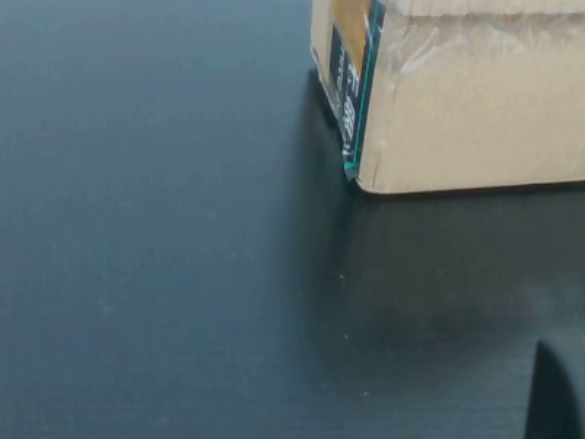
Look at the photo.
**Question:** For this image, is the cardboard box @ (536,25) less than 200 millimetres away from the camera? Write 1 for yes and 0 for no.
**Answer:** 0

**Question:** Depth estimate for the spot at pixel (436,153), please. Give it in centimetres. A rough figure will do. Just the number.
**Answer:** 34

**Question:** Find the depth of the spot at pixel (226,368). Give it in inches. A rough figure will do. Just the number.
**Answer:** 11

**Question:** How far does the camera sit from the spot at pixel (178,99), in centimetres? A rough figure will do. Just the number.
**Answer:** 40

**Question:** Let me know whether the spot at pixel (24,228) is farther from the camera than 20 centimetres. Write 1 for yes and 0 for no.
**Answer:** 1

